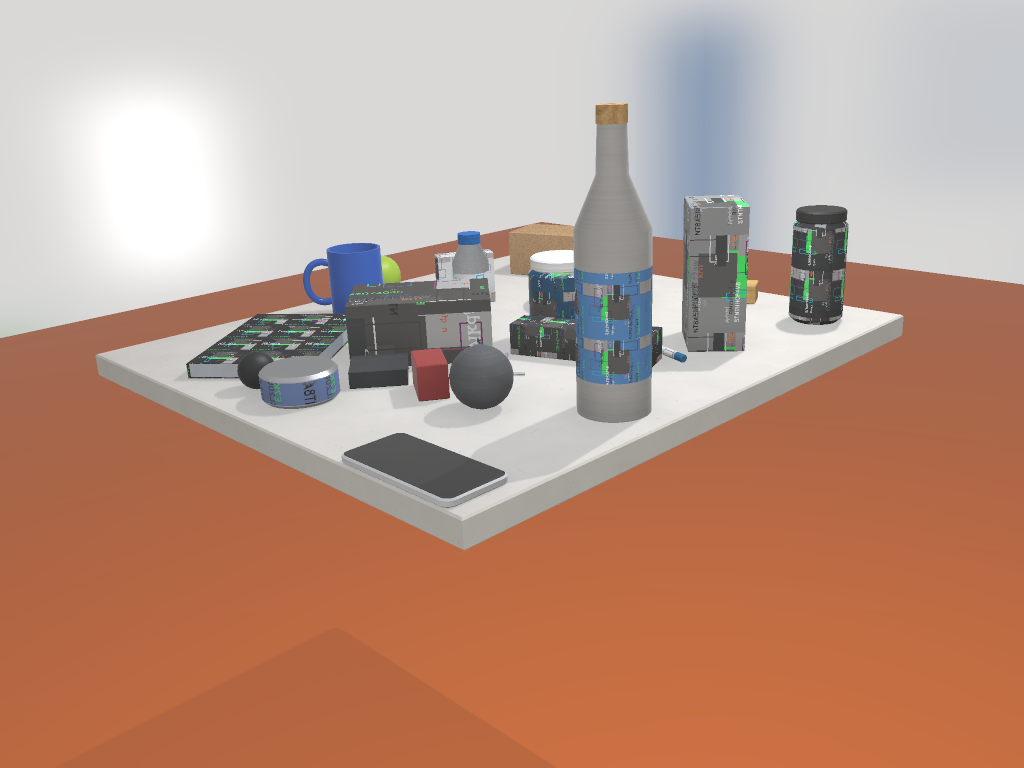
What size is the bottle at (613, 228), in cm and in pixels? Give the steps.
Physical span ~ 30.2 cm
Opposite edges: (613, 103), (613, 422)
Span in pixels = 422 - 103 = 319 px
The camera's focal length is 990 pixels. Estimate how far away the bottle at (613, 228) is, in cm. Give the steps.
Distance = focal length * physical span / span in pixels = 990 * 30.2 / 319 = 93.7 cm
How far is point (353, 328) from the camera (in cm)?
115.9
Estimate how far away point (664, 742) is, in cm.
192.7
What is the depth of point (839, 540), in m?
2.659
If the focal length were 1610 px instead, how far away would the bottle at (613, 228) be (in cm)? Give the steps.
Distance = focal length * physical span / span in pixels = 1610 * 30.2 / 319 = 152.4 cm
